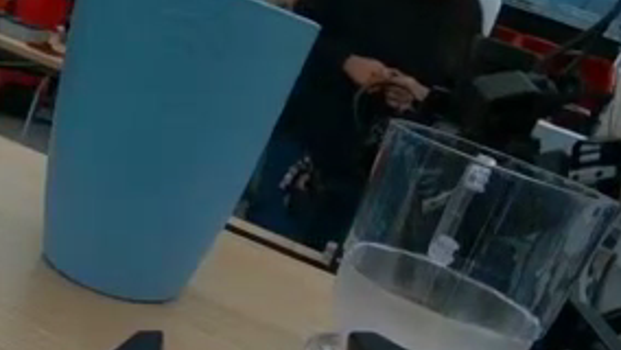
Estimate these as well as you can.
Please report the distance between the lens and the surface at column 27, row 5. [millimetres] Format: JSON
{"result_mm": 3091}
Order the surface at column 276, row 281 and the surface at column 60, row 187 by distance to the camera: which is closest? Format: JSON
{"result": "surface at column 60, row 187"}
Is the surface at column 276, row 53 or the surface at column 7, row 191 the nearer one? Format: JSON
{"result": "surface at column 276, row 53"}
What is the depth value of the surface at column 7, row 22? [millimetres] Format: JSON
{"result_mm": 2796}
